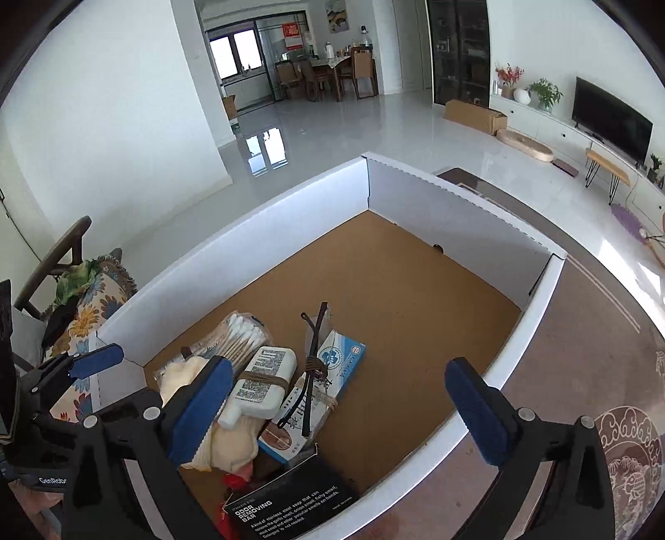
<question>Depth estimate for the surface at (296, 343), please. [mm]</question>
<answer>about 283 millimetres</answer>
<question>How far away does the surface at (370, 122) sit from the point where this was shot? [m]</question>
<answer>about 2.298 metres</answer>
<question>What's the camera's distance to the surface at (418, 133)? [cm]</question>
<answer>about 199.9 centimetres</answer>
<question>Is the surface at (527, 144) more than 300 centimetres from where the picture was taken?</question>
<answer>no</answer>
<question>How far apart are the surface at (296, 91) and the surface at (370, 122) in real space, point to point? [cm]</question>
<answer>about 245.6 centimetres</answer>
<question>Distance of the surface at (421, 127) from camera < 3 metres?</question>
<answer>yes</answer>
